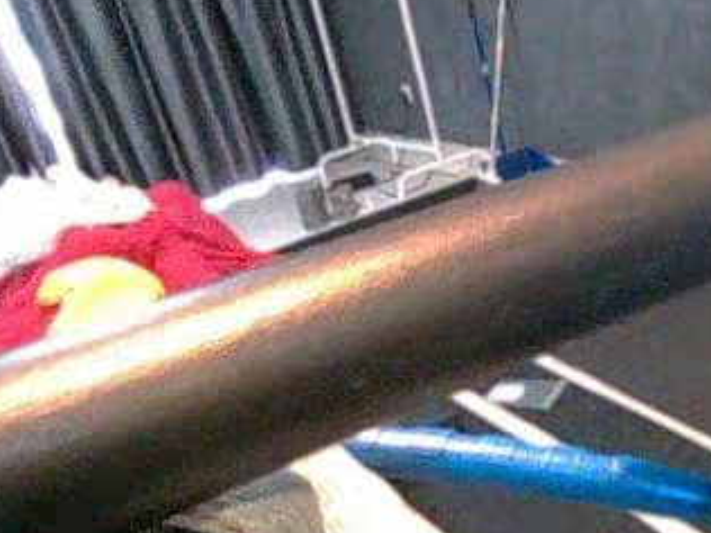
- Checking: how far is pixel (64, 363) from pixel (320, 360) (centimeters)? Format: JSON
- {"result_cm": 2.2}
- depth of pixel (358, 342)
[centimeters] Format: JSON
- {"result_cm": 8.3}
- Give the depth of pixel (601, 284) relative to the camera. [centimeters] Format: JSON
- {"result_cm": 8.9}
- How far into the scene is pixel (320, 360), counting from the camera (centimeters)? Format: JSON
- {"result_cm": 8.1}
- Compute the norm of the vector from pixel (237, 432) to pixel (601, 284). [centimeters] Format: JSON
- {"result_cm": 3.8}
